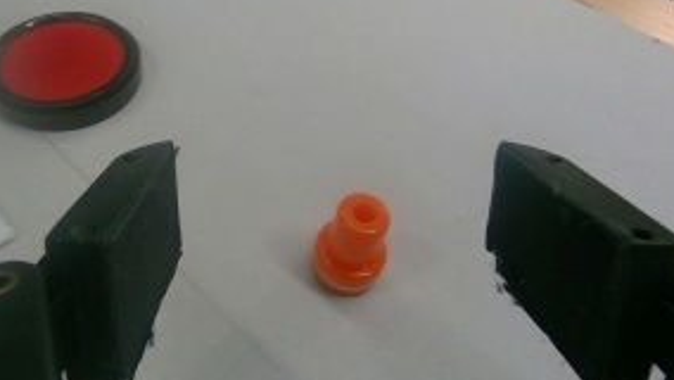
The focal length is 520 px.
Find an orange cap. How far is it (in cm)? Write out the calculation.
Location: (350, 250)
Opposite edges: (317, 241), (386, 245)
Apparent size = sqrt((386 - 317)^2 + (245 - 241)^2) = 69 px
True size ≈ 2.5 cm
Distance = focal length * true size / apparent size = 520 * 2.5 / 69 = 18.8 cm
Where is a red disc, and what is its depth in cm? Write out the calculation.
Location: (65, 58)
Opposite edges: (1, 61), (124, 61)
Apparent size = 124 - 1 = 123 px
True size ≈ 5.5 cm
Distance = focal length * true size / apparent size = 520 * 5.5 / 123 = 23.3 cm
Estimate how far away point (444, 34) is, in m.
0.294
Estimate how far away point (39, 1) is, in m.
0.281
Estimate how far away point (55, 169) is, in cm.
21.2
